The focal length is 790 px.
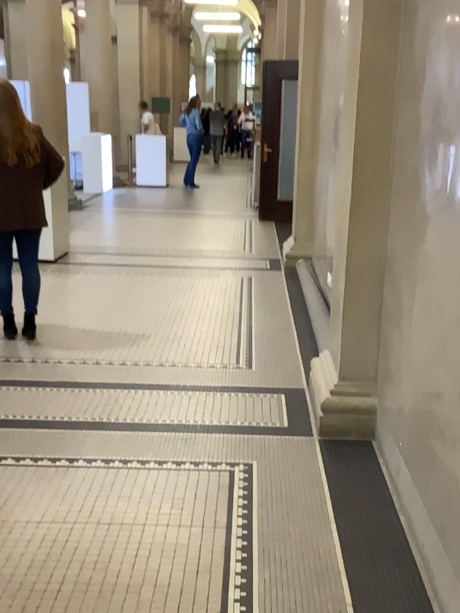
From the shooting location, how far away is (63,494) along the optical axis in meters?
3.15

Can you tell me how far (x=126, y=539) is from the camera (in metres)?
2.82

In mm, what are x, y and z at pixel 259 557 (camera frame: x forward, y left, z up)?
(2723, -104, -882)

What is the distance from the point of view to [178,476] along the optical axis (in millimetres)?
3337

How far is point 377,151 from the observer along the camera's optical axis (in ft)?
11.9

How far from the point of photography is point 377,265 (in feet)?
12.1

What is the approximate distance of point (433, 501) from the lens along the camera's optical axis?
261 centimetres

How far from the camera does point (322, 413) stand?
4.05m

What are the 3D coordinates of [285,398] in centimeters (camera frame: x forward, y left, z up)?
(422, -30, -50)

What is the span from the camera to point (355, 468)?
349 centimetres

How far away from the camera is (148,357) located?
16.0ft

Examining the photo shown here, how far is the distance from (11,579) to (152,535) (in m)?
0.53

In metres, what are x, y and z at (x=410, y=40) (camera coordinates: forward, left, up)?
(3.16, -0.71, 1.04)
